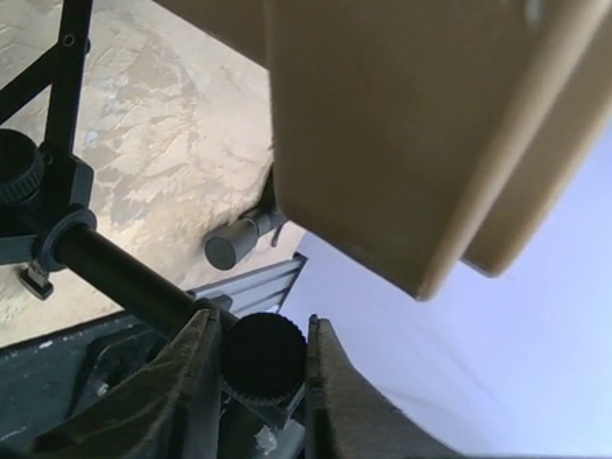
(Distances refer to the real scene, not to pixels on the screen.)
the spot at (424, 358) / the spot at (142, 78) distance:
54.0 centimeters
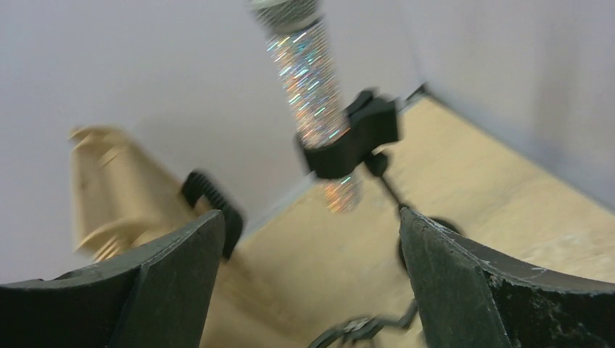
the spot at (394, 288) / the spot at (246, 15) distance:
49.7 centimeters
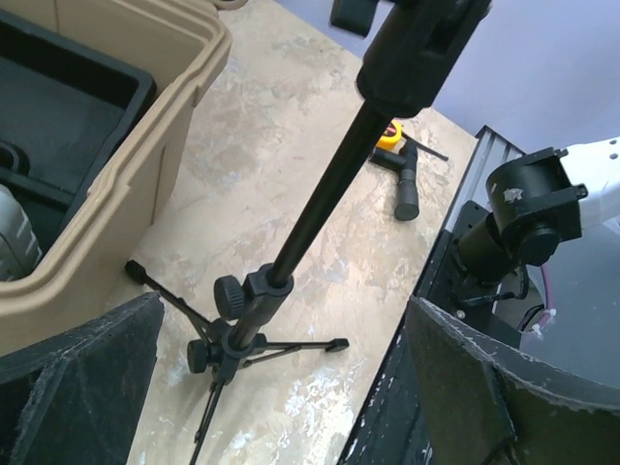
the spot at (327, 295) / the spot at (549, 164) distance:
24.0 centimeters
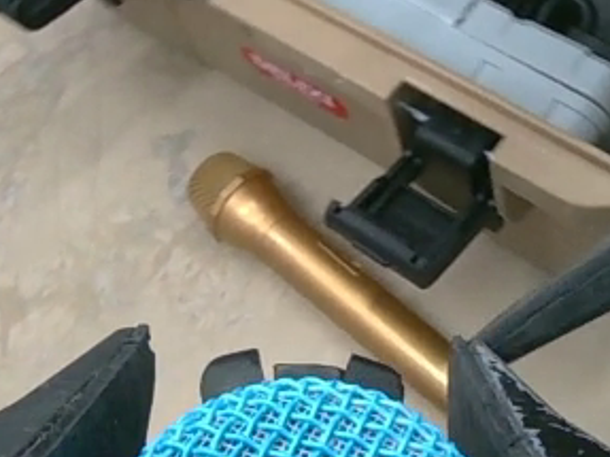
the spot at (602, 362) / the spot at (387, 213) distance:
16.8 centimeters
